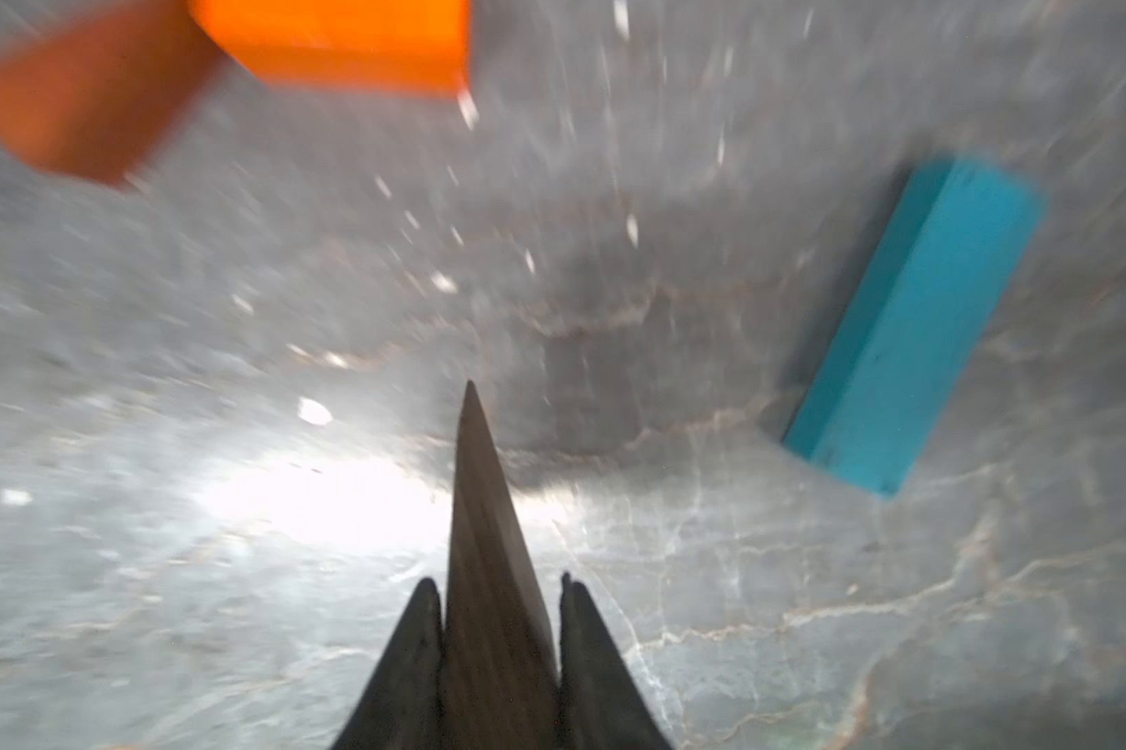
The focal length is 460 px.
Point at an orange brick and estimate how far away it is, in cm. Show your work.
Position in the image: (324, 2)
Edge pixels: (191, 8), (468, 8)
Size in the image = 468 - 191 = 277 px
True size ~ 6.5 cm
Depth = focal length * true size / size in the image = 460 * 6.5 / 277 = 10.8 cm
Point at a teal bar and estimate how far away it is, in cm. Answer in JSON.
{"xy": [968, 211], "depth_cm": 13.0}
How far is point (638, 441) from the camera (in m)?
0.150
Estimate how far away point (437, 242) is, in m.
0.142
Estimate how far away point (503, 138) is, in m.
0.138
